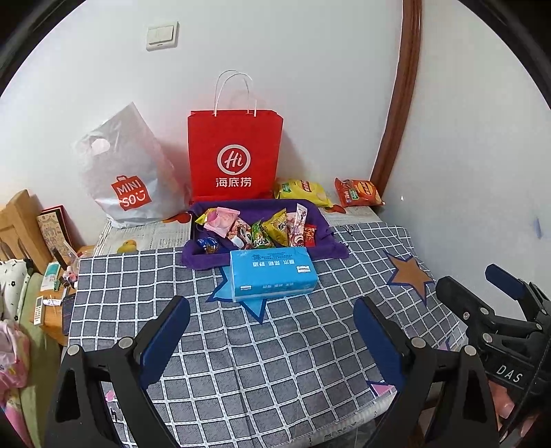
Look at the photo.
[request] What's the camera depth reading for the spot at pixel (363,290)?
A. 27.6 centimeters
B. 43.1 centimeters
[reply] B
[request] For the spot at pixel (188,193) and the spot at pixel (260,152), whose distance to the camera is larger?
A. the spot at pixel (260,152)
B. the spot at pixel (188,193)
[reply] B
[request] So how far away from us is the spot at pixel (116,129) in this picture?
A. 43.7 centimeters
B. 65.4 centimeters
C. 29.2 centimeters
[reply] C
[request] Taking the spot at pixel (103,283) as the reference, how far behind it is the spot at pixel (129,195) in depth?
A. 81.3 centimeters
B. 18.6 centimeters
C. 8.9 centimeters
D. 38.9 centimeters
[reply] C
[request] Say how far the spot at pixel (103,283) is from the spot at pixel (363,290).
A. 87.3 centimeters
B. 57.5 centimeters
[reply] B
